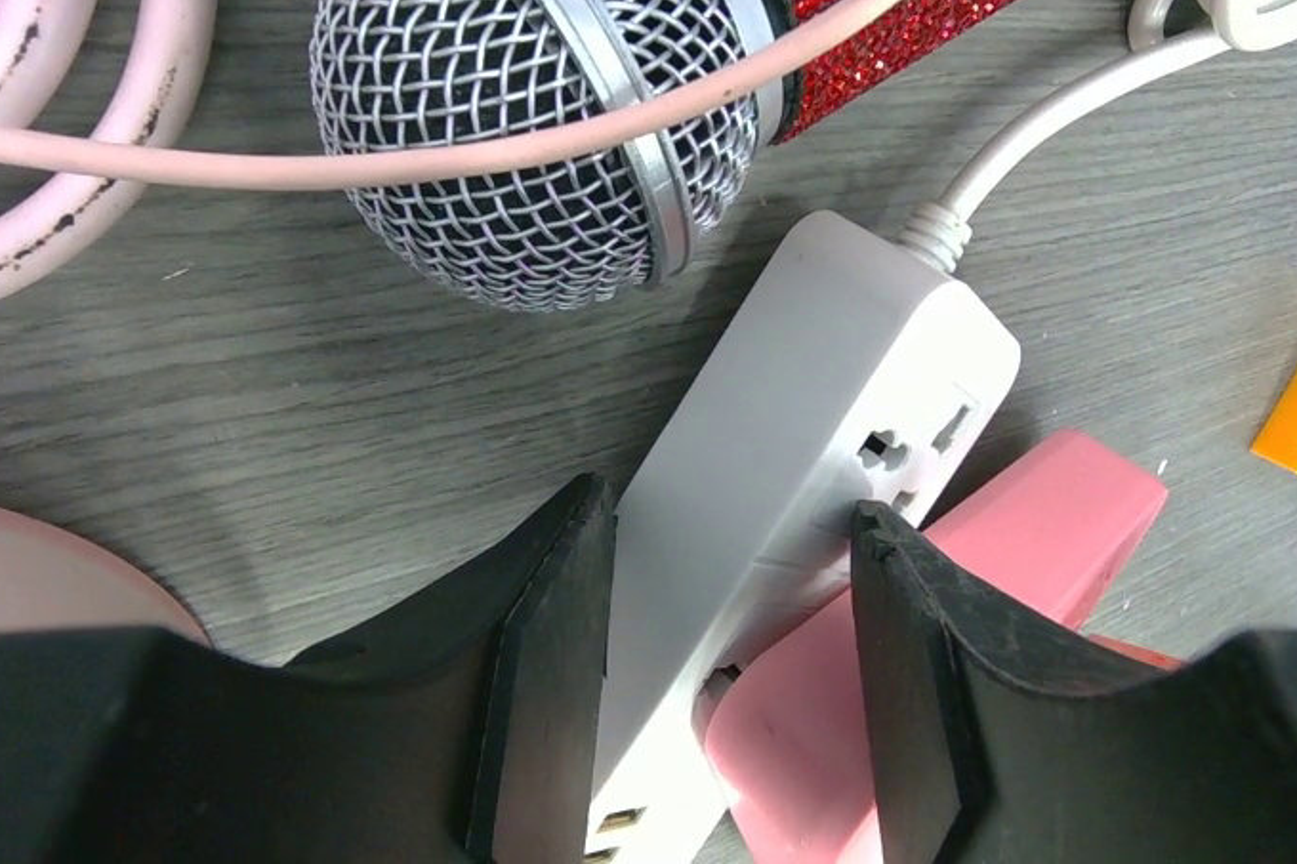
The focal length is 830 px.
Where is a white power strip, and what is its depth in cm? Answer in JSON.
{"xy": [845, 395], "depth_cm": 13.3}
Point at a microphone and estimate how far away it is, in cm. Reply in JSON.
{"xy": [475, 42], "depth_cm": 8.0}
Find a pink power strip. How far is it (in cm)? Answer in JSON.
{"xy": [1042, 534], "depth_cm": 18.3}
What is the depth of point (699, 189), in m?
0.10
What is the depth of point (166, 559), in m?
0.12
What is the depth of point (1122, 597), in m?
0.30
